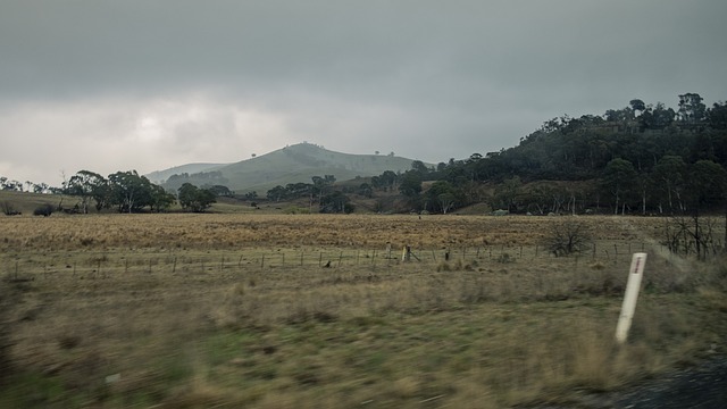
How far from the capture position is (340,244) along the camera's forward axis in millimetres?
40875

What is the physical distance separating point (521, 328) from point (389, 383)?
3.61 m

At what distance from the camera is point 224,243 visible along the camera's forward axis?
39.4 metres

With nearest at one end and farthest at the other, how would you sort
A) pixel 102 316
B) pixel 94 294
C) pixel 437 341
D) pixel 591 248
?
1. pixel 437 341
2. pixel 102 316
3. pixel 94 294
4. pixel 591 248

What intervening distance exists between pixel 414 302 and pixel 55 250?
29.6 meters

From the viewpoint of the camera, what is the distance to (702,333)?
26.1ft

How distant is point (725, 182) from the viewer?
2000cm

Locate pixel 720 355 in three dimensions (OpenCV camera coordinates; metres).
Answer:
(4.89, 2.06, 6.82)

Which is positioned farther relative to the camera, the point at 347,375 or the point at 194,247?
the point at 194,247

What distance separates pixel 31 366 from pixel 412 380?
462cm

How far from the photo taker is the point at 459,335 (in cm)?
837

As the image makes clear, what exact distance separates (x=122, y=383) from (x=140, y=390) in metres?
0.24

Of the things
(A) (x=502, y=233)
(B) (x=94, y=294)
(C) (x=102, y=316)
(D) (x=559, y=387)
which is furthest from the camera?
(A) (x=502, y=233)

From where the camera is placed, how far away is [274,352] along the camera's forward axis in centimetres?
762

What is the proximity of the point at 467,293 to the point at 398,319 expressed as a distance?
10.9 ft

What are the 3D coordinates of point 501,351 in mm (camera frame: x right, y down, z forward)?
(1959, 2088, 7074)

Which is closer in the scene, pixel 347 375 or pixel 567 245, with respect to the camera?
pixel 347 375

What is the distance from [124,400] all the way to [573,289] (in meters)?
10.9

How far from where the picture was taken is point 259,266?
25172mm

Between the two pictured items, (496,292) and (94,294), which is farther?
(94,294)

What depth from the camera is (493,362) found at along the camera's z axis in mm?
6543

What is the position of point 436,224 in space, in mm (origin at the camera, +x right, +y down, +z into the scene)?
(10484, 2845, 71312)

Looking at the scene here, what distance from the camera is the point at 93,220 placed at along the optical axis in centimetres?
7181
